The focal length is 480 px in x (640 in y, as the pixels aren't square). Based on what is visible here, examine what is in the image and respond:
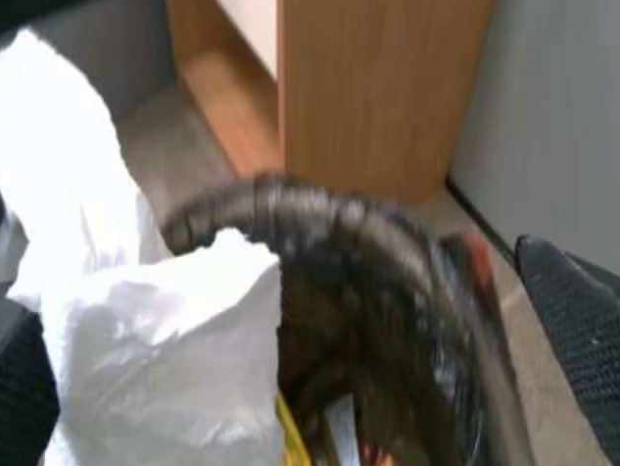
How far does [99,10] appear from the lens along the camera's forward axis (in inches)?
32.14

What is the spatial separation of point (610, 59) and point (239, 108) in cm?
56.2

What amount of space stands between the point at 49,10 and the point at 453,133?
69.0cm

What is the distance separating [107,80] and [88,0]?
0.412ft

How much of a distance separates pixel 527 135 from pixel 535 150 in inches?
0.71

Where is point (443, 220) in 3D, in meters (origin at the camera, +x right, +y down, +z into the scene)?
(0.228, -0.017, 0.849)

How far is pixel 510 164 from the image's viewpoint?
2.360 feet

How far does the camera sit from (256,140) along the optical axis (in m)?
0.832

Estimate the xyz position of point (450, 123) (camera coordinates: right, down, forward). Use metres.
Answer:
(0.223, -0.132, 0.789)

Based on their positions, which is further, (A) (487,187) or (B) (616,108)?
(A) (487,187)

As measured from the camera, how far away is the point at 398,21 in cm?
60.4

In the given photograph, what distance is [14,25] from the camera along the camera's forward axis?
74.5cm

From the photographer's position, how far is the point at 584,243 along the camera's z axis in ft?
2.153

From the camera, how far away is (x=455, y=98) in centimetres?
76.1

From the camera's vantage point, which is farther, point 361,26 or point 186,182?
point 186,182

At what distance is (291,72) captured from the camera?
1.792 feet

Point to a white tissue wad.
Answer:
[162, 378]
